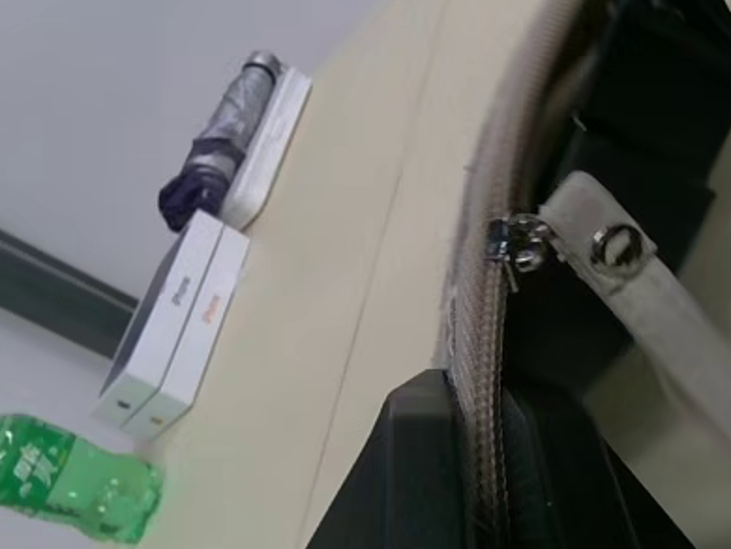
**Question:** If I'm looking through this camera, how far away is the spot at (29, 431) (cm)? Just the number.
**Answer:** 46

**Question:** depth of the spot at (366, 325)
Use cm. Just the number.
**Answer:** 34

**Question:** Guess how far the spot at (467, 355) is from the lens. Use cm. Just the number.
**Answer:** 8

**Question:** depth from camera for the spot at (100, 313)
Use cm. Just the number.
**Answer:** 90

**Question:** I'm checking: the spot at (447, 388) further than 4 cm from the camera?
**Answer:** Yep.

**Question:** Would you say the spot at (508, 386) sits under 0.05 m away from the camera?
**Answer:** Nope.

